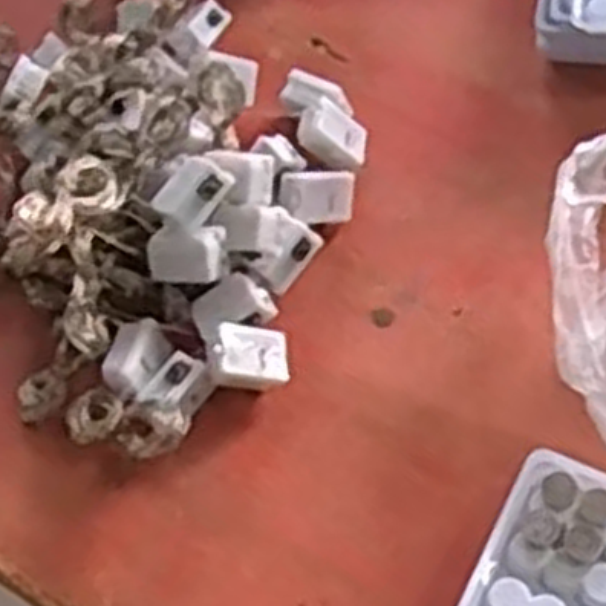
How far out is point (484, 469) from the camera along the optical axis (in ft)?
1.32

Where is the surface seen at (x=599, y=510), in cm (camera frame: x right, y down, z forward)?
(9.1, 6.3, 35.6)

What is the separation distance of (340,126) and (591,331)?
14.7 centimetres

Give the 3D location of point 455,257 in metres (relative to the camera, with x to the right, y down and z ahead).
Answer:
(0.058, -0.017, 0.444)

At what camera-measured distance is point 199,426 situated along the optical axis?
42.4 cm

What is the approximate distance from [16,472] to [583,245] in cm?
21.4

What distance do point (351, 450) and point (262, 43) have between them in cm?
19.9

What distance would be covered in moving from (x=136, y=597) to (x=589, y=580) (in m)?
0.15

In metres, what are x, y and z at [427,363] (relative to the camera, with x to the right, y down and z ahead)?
(0.045, 0.022, 0.423)

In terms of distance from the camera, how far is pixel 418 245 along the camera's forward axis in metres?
0.45

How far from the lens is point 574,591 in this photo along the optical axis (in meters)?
0.35

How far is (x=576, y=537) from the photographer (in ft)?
1.16

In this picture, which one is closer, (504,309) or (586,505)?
(586,505)

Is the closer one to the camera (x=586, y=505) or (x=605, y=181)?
(x=586, y=505)

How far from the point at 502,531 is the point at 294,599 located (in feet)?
0.24

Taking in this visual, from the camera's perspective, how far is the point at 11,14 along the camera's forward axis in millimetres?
558

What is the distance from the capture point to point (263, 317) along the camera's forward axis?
42.5cm

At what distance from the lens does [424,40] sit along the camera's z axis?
0.51m

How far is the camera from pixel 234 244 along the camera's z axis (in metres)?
0.42

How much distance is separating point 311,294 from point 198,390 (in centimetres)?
5.9
